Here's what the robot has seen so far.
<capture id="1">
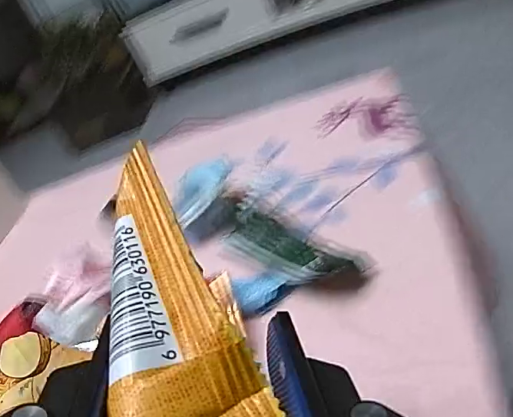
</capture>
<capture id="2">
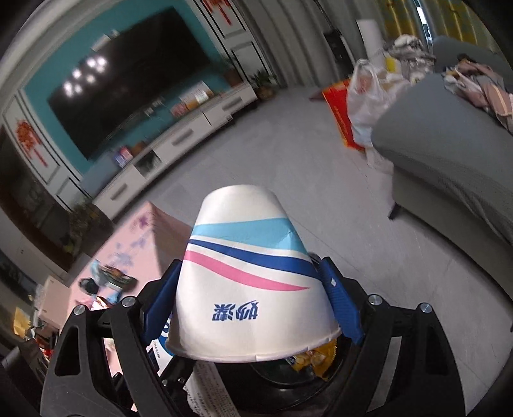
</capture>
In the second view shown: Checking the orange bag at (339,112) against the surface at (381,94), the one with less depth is the surface at (381,94).
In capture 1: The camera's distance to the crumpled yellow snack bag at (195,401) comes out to 8.2cm.
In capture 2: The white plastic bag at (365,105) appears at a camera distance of 55.5cm.
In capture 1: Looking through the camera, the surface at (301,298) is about 34.8cm away.
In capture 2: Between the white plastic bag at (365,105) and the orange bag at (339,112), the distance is 27.4cm.
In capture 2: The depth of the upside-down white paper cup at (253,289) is 8.0cm.
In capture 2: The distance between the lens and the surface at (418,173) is 32.2cm.
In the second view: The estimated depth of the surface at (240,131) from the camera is 170.4cm.
